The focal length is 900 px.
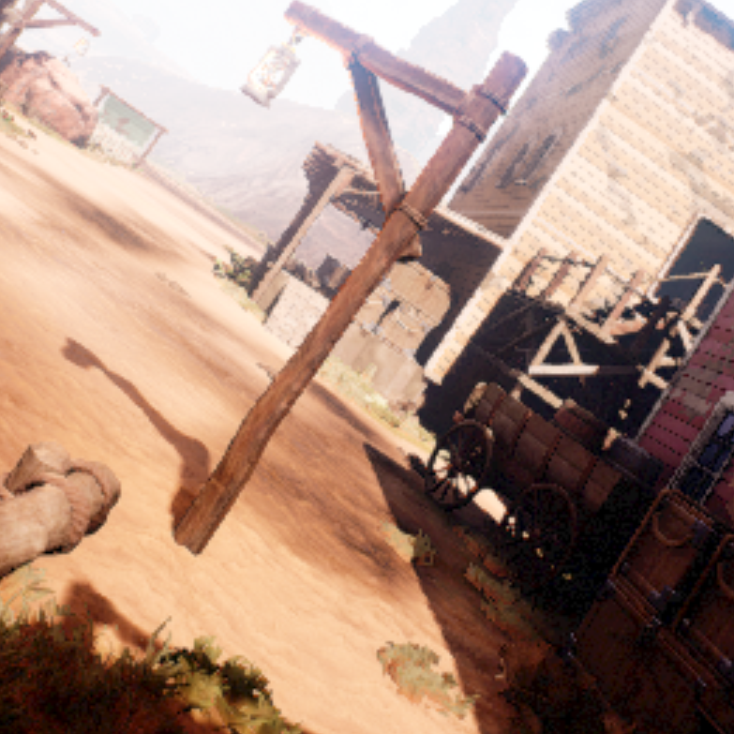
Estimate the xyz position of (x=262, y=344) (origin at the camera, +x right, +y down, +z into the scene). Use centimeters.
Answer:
(-167, -49, 1491)

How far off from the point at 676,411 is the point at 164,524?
32.1 ft

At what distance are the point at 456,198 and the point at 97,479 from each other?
26328 millimetres

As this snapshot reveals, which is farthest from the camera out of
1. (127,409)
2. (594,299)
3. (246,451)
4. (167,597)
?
(594,299)

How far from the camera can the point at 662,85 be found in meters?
18.9

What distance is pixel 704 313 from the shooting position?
27329 mm

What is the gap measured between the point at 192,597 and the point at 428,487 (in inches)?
290

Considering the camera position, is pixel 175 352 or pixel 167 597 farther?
pixel 175 352

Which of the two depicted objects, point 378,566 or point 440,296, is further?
point 440,296

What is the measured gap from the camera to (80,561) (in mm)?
4449

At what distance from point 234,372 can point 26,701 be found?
798 cm

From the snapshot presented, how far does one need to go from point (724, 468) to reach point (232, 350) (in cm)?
655

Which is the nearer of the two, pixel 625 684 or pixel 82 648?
pixel 82 648

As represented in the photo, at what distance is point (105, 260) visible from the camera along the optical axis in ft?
41.2

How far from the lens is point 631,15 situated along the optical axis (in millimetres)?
21077

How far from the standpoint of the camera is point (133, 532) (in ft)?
16.6

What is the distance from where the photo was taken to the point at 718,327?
44.6 feet

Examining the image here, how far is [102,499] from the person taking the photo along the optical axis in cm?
269

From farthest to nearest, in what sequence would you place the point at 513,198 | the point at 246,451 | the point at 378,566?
the point at 513,198
the point at 378,566
the point at 246,451

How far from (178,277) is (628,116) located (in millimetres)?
10333

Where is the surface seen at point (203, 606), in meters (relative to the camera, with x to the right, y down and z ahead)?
(-0.80, 1.11, 4.84)

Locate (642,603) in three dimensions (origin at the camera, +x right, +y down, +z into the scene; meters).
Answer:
(2.29, 1.85, 7.96)

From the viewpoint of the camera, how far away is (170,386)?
852 centimetres
